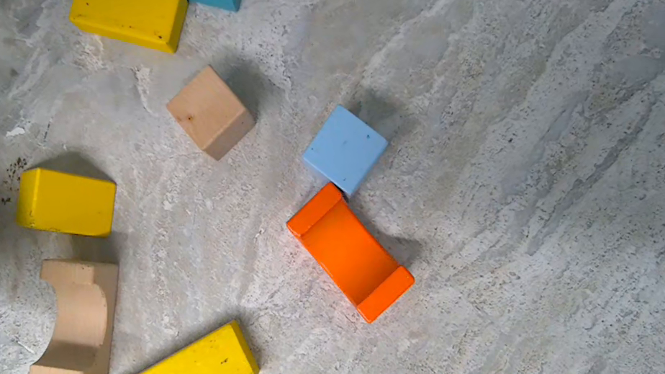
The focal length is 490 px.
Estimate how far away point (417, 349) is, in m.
0.256
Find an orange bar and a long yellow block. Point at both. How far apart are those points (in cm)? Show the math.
Orange bar: pixel (356, 261), depth ≈ 24.7 cm
Long yellow block: pixel (203, 372), depth ≈ 25.1 cm
Gap across the image ≈ 9.5 cm
Depth gap = 25.1 − 24.7 = 0.4 cm
Total distance = √(gap across the image² + depth gap²) = √(9.5² + 0.4²) = 9.5 cm
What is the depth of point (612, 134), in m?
0.251
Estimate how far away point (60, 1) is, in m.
0.282
